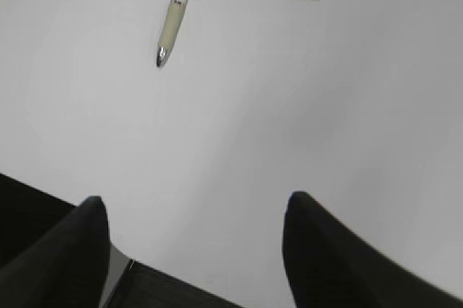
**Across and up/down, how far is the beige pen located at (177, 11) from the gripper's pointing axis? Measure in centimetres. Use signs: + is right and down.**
(-1.3, -3.5)

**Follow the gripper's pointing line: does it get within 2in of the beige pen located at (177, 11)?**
Yes.

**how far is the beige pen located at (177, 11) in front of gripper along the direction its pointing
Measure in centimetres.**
22.9

